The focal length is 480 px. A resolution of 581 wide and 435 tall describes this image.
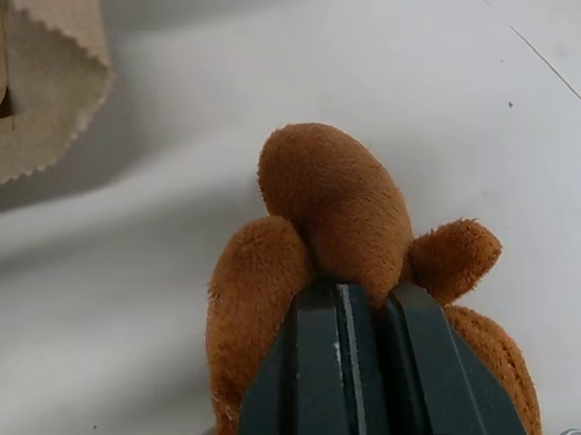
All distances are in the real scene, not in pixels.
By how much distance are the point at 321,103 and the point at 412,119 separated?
0.108 ft

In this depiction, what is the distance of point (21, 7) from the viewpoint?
8.4cm

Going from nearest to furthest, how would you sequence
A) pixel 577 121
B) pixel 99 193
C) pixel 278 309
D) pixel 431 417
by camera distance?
pixel 431 417
pixel 278 309
pixel 99 193
pixel 577 121

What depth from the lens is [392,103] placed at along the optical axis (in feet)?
0.553

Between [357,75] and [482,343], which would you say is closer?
[482,343]

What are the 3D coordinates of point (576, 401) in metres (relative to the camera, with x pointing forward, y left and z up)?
(0.123, -0.077, -0.049)

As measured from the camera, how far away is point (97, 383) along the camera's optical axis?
0.351 feet

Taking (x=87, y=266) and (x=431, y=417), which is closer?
(x=431, y=417)

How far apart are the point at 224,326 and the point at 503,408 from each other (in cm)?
5.2

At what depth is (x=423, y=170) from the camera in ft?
0.514

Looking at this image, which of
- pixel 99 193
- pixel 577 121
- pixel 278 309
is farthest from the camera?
pixel 577 121

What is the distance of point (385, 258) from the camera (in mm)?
94

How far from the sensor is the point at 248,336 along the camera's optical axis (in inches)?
3.51

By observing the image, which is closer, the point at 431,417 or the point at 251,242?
the point at 431,417

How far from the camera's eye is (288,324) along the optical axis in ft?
0.262

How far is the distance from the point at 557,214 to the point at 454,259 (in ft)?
0.289

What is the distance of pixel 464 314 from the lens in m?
0.100

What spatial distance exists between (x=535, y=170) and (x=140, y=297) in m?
0.140

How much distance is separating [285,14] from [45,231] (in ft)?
0.374

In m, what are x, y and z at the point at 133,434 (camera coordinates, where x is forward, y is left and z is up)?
(0.103, 0.034, -0.047)

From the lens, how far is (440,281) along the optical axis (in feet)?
0.318

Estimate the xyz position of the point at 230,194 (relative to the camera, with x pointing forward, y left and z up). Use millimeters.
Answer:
(136, 17, 6)

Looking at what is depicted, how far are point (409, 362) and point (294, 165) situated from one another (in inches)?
2.27
